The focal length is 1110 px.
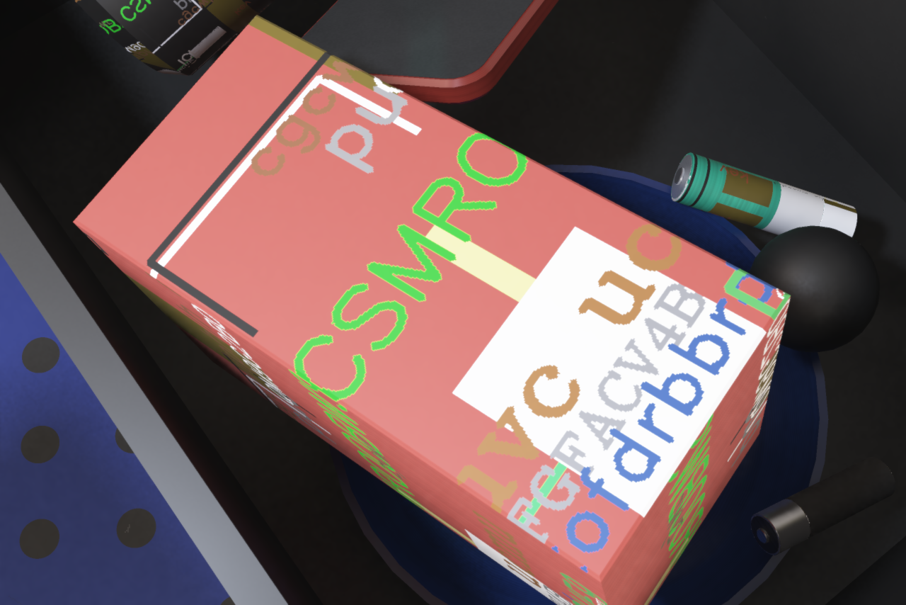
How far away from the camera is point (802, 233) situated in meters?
0.366

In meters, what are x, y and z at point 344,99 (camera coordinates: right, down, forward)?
(-0.025, -0.047, 0.258)

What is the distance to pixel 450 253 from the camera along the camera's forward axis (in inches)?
9.30

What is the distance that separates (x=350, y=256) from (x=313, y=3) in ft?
0.889

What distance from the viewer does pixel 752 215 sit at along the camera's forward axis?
0.396 m

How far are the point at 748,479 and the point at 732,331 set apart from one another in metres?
0.196

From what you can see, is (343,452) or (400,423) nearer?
(400,423)

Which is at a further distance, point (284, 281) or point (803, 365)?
point (803, 365)

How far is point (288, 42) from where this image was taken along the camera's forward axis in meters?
0.269

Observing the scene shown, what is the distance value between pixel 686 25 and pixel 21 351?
307mm

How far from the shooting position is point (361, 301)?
0.772 feet

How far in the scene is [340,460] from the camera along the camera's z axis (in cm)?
37.4

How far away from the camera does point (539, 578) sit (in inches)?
10.35

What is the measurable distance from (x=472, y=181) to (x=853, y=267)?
0.169 metres

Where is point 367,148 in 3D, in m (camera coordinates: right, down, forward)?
(-0.020, -0.035, 0.252)

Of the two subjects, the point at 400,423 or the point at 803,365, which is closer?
the point at 400,423

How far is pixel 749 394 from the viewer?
0.796ft
